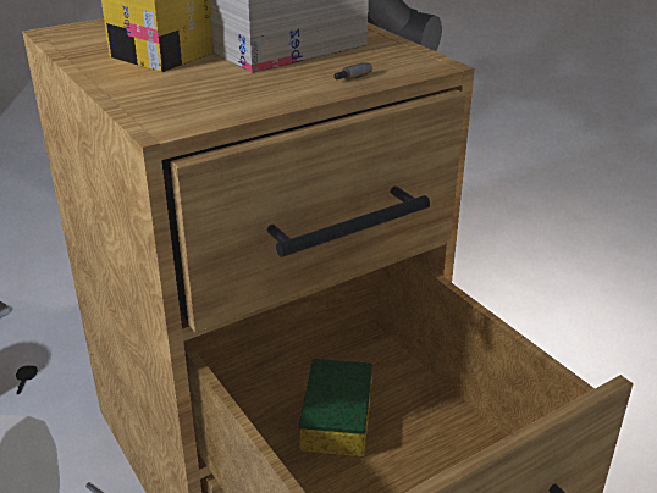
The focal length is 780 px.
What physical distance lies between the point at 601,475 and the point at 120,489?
1.760 feet

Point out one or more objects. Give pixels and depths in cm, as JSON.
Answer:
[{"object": "sponge", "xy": [336, 408], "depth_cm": 71.0}, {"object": "box", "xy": [288, 3], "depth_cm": 63.7}, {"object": "plug", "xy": [354, 71], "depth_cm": 62.8}]

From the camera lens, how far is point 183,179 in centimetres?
53.7

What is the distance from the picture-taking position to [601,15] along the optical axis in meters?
2.537

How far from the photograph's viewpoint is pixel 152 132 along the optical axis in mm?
544

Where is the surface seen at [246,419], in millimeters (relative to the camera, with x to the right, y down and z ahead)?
(-62, 130, 588)

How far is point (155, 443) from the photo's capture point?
2.507 feet

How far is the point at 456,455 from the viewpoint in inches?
27.89

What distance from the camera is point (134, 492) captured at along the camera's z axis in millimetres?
890

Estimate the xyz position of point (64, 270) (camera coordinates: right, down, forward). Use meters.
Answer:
(-0.429, 0.039, 1.270)

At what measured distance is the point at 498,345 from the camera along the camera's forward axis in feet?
2.277

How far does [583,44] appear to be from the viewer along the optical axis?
89.64 inches

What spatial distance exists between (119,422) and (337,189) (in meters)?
0.455
